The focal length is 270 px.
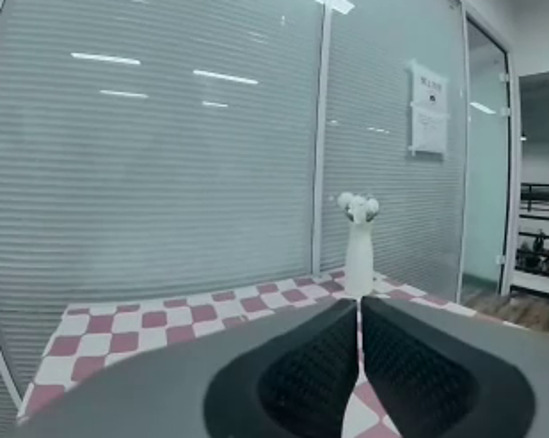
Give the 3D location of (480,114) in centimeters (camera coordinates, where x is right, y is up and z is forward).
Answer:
(145.2, 71.2, 142.9)

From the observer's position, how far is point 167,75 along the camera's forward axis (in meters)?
0.733

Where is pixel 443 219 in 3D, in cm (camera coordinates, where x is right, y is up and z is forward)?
(94.9, -3.5, 134.0)

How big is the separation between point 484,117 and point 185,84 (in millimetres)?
1963

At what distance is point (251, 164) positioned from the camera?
0.882m

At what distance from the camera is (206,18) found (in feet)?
2.376

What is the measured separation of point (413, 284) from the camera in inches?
51.49

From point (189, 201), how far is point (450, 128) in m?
1.398

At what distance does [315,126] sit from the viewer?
0.938 m

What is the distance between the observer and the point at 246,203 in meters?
0.900

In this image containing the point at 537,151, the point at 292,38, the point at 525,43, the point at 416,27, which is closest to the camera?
the point at 292,38

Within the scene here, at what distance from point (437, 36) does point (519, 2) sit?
1.852 m

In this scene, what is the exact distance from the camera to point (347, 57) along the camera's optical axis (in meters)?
0.925

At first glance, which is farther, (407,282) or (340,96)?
(407,282)

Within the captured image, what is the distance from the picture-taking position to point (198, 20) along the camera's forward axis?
718mm

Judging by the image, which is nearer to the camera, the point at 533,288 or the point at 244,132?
the point at 244,132

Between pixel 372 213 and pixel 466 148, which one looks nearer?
pixel 372 213

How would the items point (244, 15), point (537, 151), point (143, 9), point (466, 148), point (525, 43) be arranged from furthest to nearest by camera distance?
point (537, 151) > point (525, 43) > point (466, 148) > point (244, 15) > point (143, 9)

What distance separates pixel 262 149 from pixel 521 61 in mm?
2691

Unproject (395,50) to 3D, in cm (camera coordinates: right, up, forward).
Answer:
(54.3, 79.5, 100.5)

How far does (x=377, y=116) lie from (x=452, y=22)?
1.022 metres

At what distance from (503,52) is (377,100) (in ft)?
6.165

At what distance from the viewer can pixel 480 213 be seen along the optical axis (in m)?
1.585
